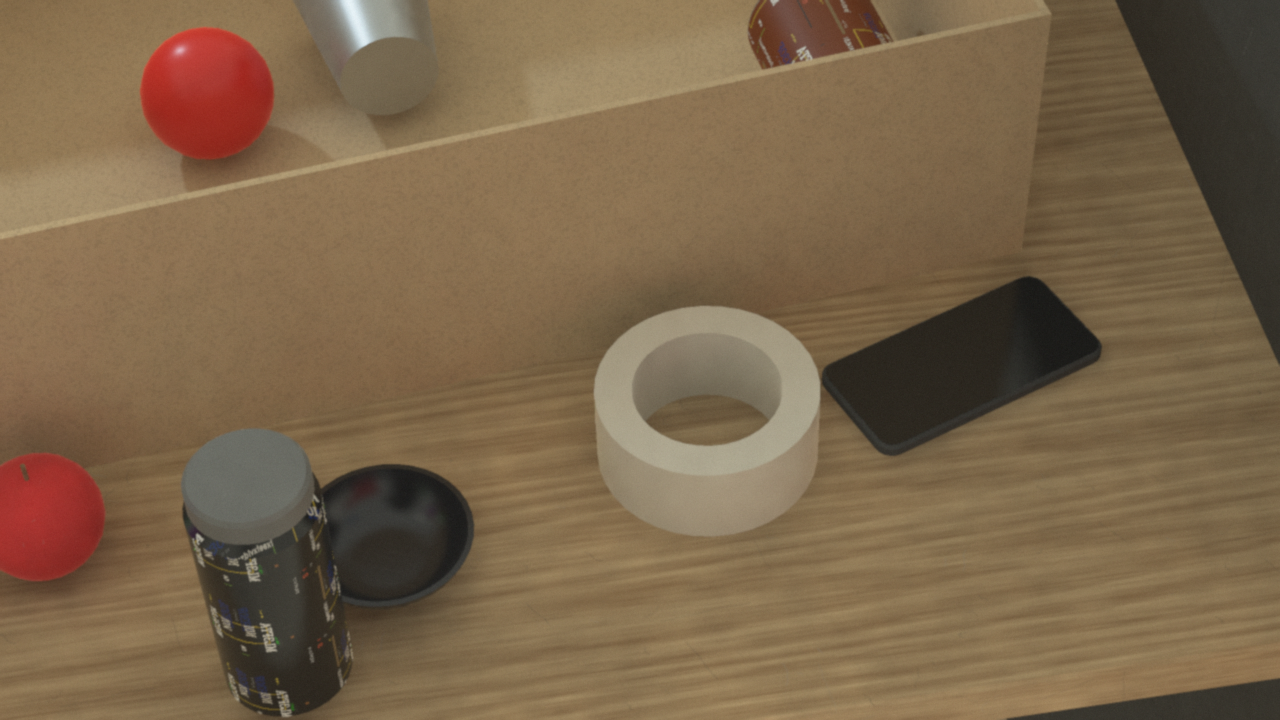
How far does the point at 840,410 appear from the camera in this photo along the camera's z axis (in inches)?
50.37

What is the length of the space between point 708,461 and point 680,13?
39.7 cm

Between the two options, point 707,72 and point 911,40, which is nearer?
point 911,40

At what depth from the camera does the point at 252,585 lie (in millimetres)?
1076

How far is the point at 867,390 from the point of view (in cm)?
127.7

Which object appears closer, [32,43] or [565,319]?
[565,319]

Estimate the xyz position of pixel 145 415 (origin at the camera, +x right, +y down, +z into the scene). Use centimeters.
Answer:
(-25.3, 2.8, 125.1)

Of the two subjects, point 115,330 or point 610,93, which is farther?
point 610,93

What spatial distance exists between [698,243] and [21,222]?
0.398m

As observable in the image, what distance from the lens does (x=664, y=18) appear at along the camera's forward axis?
4.893 feet

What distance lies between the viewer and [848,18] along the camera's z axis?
1.374 meters

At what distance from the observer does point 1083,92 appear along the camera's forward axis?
144.1 cm

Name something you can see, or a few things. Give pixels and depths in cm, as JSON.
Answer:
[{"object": "bowl", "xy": [396, 534], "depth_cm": 122.7}, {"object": "phone", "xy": [960, 365], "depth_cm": 128.7}]

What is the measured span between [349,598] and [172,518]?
0.124 meters

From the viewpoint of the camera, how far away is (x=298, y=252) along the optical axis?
1.199 metres

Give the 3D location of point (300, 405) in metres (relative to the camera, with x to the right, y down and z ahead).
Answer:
(-0.178, 0.024, 1.278)

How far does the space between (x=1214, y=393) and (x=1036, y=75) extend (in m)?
0.192

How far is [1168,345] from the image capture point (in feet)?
4.279
